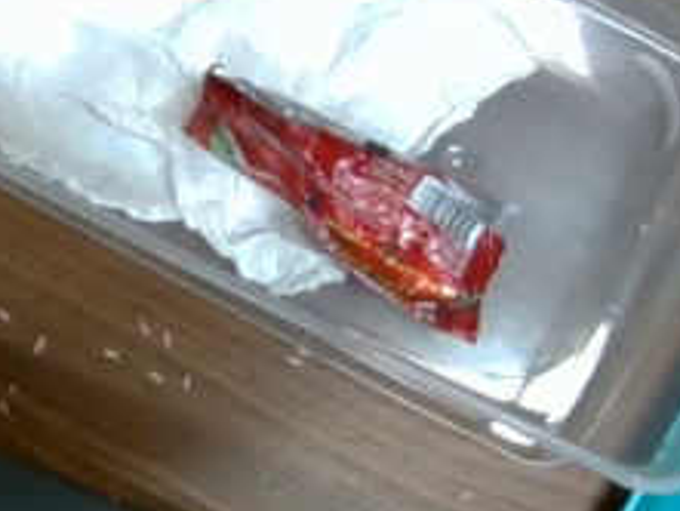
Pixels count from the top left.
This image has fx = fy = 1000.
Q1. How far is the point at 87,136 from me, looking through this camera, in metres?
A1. 0.379 metres.

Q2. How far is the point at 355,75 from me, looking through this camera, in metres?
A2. 0.389 metres.

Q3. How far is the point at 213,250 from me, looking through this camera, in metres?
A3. 0.400 metres.

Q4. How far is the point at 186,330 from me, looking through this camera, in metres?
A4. 0.399 metres.

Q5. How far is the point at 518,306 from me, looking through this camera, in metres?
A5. 0.417 metres.

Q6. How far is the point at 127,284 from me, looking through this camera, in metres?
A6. 0.398 metres.

